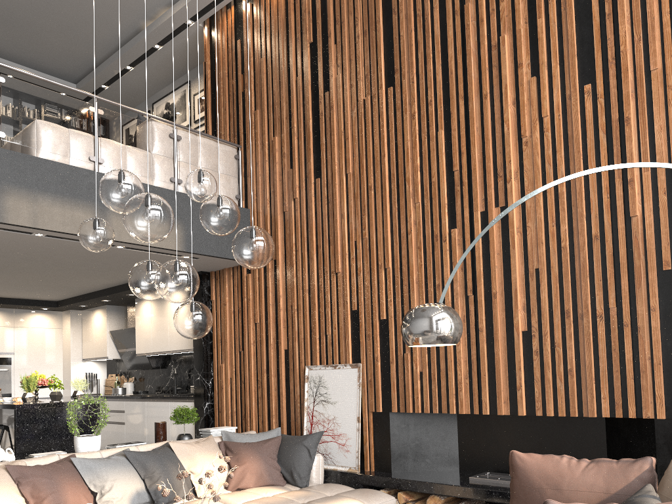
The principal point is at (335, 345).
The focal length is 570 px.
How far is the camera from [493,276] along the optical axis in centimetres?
447

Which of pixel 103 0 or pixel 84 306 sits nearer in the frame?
pixel 103 0

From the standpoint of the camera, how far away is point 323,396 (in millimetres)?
5614

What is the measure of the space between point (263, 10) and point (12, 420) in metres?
5.55

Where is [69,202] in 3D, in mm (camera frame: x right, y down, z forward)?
(-2297, -1235, 4958)

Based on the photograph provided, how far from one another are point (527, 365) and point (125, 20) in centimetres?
668

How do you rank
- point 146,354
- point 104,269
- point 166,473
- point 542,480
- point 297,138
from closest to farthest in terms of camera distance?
point 542,480
point 166,473
point 297,138
point 104,269
point 146,354

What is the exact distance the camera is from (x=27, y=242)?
5213 millimetres

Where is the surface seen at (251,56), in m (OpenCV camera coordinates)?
(-0.95, -3.27, 6.49)

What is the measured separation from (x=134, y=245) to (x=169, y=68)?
3983 millimetres

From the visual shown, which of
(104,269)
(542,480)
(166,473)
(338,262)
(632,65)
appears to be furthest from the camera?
(104,269)

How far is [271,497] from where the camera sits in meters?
4.60

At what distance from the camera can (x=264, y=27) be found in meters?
6.37

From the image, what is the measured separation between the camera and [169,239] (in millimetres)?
5670

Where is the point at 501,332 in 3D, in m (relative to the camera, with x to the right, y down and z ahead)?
(1.28, -0.10, 4.44)

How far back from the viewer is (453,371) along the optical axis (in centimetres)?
471

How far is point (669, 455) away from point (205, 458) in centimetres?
350

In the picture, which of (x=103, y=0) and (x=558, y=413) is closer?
(x=558, y=413)

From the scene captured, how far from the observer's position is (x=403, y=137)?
5.10 metres

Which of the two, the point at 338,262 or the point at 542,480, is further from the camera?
the point at 338,262

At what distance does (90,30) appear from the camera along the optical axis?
7.51 meters

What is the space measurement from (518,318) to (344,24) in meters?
3.41

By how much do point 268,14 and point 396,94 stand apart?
224 cm
